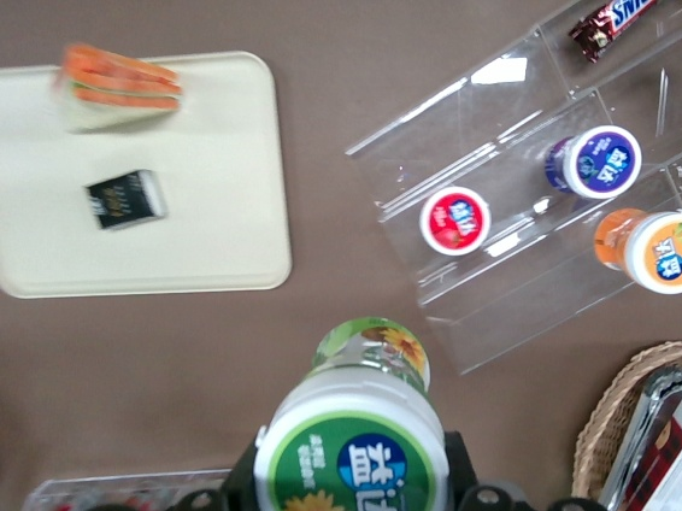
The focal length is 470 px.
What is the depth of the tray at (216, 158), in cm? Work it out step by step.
Real size ~ 26.7 cm
Opposite edges: (137, 59), (146, 293)
Size in the image = sqrt((146 - 137)**2 + (293 - 59)**2) = 234 px
Distance = focal length * real size / size in the image = 470 * 26.7 / 234 = 53.6 cm
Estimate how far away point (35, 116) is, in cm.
54.1
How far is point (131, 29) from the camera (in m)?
0.51
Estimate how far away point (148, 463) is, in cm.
63.7
